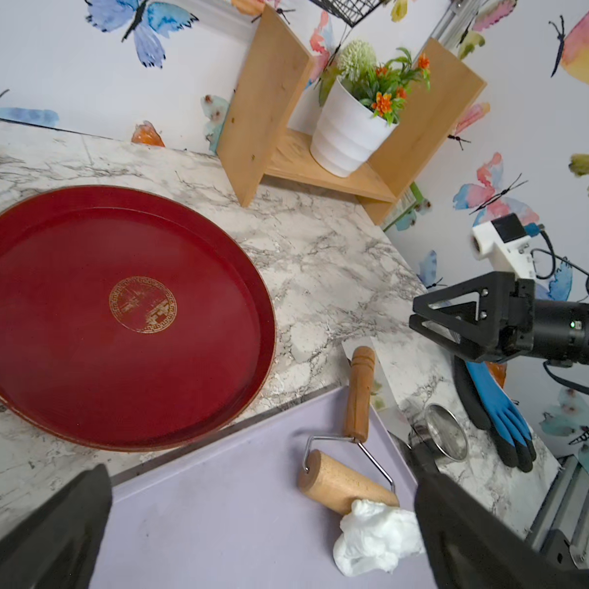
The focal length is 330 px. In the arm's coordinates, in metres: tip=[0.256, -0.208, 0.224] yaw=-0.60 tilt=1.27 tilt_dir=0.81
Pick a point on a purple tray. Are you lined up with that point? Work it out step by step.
Purple tray: at (213, 520)
Where the gripper would land if it went straight down: (127, 574)
Offset right in the image ~ 0.060 m
Offset up in the image ~ 0.036 m
Image right, in the arm's axes = (cos(yaw), sin(yaw)) = (cos(-0.60), sin(-0.60)) = (0.825, -0.565)
Image up, in the arm's axes = (-sin(yaw), cos(yaw)) = (0.565, 0.825)
Move = offset right * image right + offset up * image up = 0.060 * (0.825, -0.565) + 0.036 * (0.565, 0.825) = (0.070, -0.004) m
New position = tip + move = (0.256, -0.208) + (0.070, -0.004) = (0.326, -0.212) m
Distance to move = sqrt(0.070**2 + (-0.004)**2) = 0.070 m
Lined up (within 0.02 m)? 0.070 >= 0.02, so no
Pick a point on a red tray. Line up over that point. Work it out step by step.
Red tray: at (115, 309)
Where the gripper would land if it went straight down: (127, 574)
Offset right in the image ~ -0.067 m
Offset up in the image ~ 0.198 m
Image right, in the arm's axes = (cos(yaw), sin(yaw)) = (cos(-0.60), sin(-0.60)) = (0.825, -0.565)
Image up, in the arm's axes = (-sin(yaw), cos(yaw)) = (0.565, 0.825)
Move = offset right * image right + offset up * image up = -0.067 * (0.825, -0.565) + 0.198 * (0.565, 0.825) = (0.057, 0.201) m
New position = tip + move = (0.256, -0.208) + (0.057, 0.201) = (0.313, -0.007) m
Distance to move = sqrt(0.057**2 + 0.201**2) = 0.209 m
Lined up before the move (within 0.02 m)? 0.209 >= 0.02, so no
